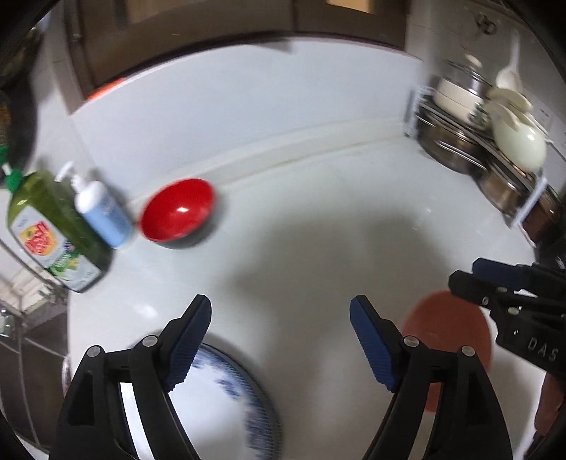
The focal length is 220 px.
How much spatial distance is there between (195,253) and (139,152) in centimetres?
18.6

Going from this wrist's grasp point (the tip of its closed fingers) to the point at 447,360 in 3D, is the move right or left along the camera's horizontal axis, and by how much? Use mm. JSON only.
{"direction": "right", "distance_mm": 66}

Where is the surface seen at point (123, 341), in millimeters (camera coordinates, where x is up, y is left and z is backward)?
(-136, 210, -212)

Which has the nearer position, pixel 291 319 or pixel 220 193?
pixel 291 319

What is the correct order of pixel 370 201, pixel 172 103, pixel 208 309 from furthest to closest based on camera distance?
pixel 370 201
pixel 172 103
pixel 208 309

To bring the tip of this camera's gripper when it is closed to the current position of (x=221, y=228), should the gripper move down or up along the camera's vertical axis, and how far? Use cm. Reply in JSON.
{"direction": "up", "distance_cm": 5.1}

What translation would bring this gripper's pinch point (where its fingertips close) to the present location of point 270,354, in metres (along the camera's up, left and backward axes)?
(-0.086, 0.010, -0.078)

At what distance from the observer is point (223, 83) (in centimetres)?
25.0

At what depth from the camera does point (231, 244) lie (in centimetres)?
29.6

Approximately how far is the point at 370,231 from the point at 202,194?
0.815ft

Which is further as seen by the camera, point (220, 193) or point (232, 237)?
point (220, 193)

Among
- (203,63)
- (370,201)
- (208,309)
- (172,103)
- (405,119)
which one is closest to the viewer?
(208,309)

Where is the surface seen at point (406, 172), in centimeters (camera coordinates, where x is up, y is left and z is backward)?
(13.8, -25.9, -37.8)

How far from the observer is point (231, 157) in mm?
349

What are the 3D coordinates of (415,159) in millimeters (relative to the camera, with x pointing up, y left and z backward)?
(186, -312, -410)

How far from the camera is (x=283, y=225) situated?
1.020 ft

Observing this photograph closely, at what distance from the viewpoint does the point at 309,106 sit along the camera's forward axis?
0.34 metres

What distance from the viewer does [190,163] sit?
329mm

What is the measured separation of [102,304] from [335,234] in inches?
14.68

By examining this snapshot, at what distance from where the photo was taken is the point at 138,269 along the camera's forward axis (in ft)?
0.91

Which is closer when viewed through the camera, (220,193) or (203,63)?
(203,63)

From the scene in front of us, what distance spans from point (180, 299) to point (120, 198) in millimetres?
217

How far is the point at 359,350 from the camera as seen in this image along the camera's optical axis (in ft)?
0.66

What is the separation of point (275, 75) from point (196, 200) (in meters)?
0.23

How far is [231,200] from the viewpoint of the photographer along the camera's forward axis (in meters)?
0.35

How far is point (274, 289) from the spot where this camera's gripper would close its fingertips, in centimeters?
12.6
